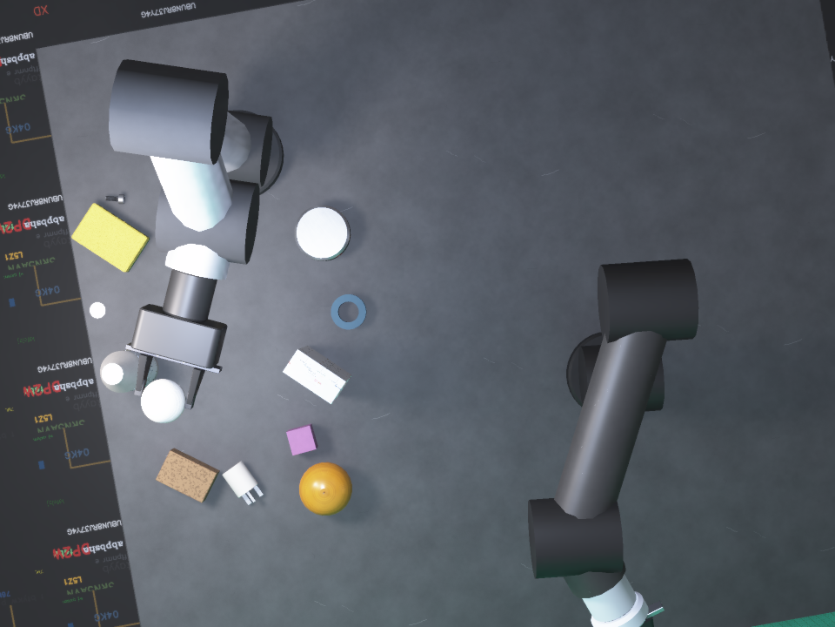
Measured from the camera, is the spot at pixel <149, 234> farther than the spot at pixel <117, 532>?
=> No.
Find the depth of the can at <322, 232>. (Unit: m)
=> 2.07m.
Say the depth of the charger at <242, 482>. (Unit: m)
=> 2.08m.
